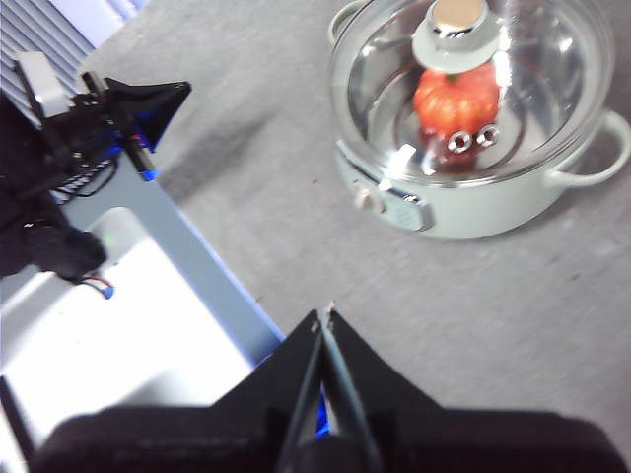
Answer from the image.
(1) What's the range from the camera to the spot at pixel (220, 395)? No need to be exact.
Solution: 48 centimetres.
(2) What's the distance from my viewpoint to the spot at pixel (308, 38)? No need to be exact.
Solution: 64 centimetres.
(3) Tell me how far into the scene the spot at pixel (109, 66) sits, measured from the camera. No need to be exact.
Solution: 74 centimetres.
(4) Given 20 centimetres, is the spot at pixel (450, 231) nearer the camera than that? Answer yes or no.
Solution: No.
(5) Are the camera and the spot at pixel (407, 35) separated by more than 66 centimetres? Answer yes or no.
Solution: No.
